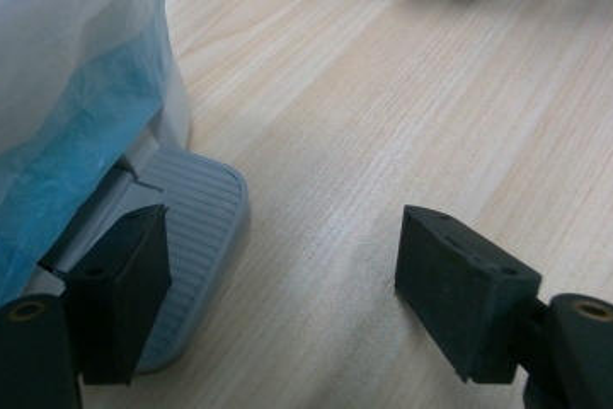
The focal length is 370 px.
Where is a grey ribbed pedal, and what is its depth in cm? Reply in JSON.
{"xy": [203, 186], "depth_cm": 12.7}
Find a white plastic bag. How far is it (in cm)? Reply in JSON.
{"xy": [31, 77], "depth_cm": 6.6}
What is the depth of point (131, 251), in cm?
7.5
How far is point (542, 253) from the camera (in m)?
0.108
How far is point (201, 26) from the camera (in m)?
0.198
